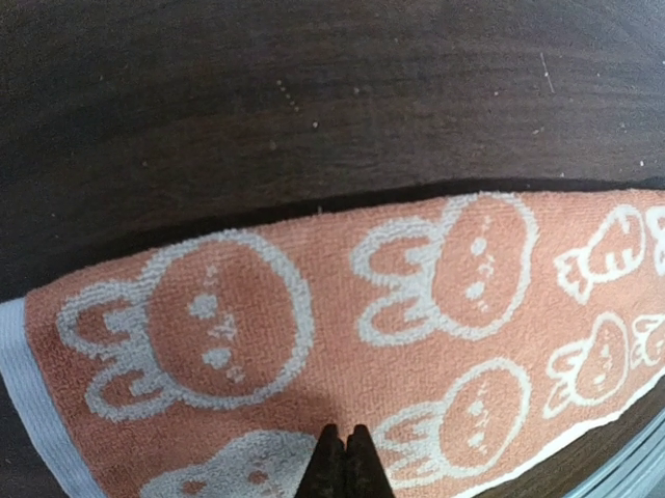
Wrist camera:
(1) Please tell me whether the spot at pixel column 141, row 424 or the spot at pixel column 424, row 405 is farther from the camera.
Solution: The spot at pixel column 424, row 405, I'd say.
(2) Checking: how far is the spot at pixel column 98, row 465 from my camera right now? No need to be exact.
Solution: It's about 0.08 m away.
(3) Now determine: the spot at pixel column 253, row 222 or the spot at pixel column 495, row 475, which is farther from the camera?
Solution: The spot at pixel column 495, row 475 is more distant.
(4) What is the distance between the camera and the spot at pixel column 268, row 297? No need to be exact.
Solution: Approximately 0.09 m.
(5) Between the spot at pixel column 424, row 405 and the spot at pixel column 495, row 475, what's the distance? No need to be exact.
Solution: Just about 0.06 m.
(6) Estimate how far from the lens the spot at pixel column 579, row 260 is. No need to be exact.
Solution: Estimated at 0.12 m.
